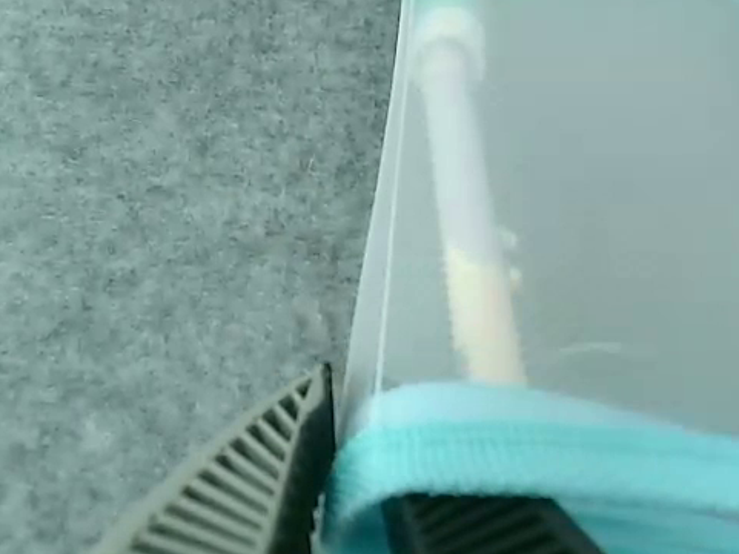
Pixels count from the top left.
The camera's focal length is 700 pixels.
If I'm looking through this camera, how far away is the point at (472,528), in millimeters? Close to 81 millimeters.
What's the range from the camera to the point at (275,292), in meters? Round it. Close to 0.18 meters.
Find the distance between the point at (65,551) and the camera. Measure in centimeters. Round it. Close to 16 centimeters.
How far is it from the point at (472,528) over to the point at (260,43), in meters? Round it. That's roughly 0.16 meters.
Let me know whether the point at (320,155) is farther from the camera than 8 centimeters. Yep
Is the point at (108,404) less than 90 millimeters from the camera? Nope
